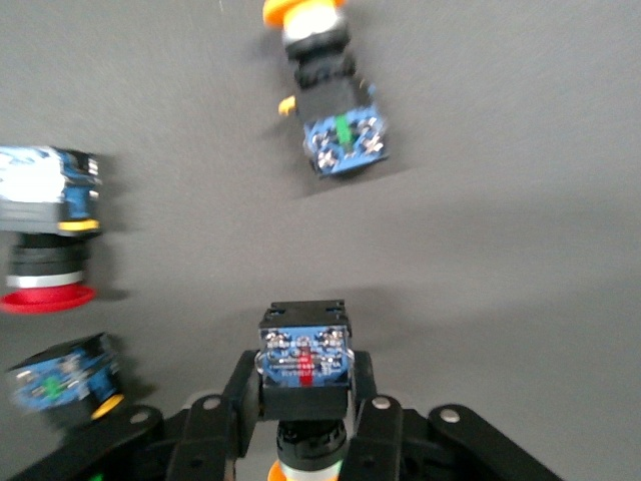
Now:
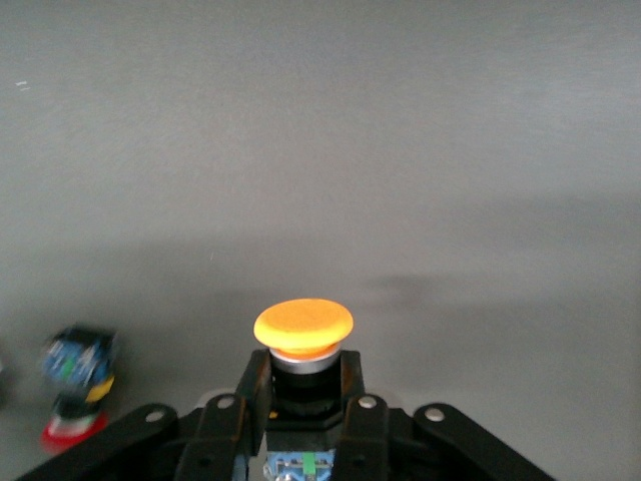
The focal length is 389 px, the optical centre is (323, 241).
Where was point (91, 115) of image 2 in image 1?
out of view
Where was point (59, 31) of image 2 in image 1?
out of view
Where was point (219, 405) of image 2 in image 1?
on the gripper
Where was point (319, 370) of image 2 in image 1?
moved
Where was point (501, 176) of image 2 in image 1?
out of view
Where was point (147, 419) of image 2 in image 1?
on the gripper
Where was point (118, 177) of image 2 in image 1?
out of view
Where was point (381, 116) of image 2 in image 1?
out of view
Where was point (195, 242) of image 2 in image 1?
out of view
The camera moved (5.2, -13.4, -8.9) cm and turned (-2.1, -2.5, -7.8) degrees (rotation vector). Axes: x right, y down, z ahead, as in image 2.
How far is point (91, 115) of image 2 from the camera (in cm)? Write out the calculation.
In image 1: out of view, so can't triangulate
Depth ≈ 25.6 cm
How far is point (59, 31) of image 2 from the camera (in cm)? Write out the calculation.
In image 1: out of view, so can't triangulate
Depth ≈ 24.6 cm
